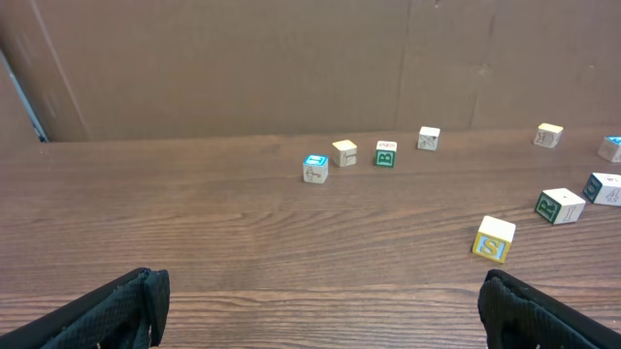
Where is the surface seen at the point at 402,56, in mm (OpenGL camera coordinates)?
(161, 212, -561)

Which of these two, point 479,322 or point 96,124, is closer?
point 479,322

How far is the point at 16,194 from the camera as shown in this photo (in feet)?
1.538

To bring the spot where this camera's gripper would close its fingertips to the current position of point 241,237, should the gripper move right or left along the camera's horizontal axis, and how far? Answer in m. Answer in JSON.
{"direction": "left", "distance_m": 0.081}

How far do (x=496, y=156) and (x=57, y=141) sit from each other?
35.85 inches

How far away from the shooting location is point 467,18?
0.527 metres

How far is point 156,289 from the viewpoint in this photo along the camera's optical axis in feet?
0.308

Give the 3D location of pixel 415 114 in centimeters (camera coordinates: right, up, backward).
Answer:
(20.3, 11.8, -61.5)

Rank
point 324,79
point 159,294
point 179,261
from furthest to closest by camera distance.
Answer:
point 324,79
point 179,261
point 159,294

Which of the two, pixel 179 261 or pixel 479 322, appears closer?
pixel 479 322

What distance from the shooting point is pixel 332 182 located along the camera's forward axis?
0.463 meters

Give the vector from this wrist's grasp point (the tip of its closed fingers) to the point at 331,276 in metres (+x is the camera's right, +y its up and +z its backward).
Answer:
(0.020, -0.066, -0.216)

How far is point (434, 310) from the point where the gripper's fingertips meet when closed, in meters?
0.226

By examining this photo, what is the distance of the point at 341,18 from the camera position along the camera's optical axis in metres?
0.536

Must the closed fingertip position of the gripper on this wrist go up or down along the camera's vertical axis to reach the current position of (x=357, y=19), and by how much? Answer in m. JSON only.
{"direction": "up", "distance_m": 0.299}

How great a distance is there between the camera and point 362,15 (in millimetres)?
531

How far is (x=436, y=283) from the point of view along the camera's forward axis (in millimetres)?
300

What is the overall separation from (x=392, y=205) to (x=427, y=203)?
0.046 meters

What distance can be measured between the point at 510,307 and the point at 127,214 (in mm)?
444

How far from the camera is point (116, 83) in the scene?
627 millimetres

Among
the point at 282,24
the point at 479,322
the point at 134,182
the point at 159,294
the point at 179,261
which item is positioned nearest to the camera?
the point at 159,294

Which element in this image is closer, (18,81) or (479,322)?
(479,322)

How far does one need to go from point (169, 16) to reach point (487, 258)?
614 mm

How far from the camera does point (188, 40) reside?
57.2 cm

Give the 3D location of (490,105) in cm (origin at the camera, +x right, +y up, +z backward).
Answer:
(34.3, 13.5, -60.1)

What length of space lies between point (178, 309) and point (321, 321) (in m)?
0.131

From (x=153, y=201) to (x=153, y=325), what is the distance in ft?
1.277
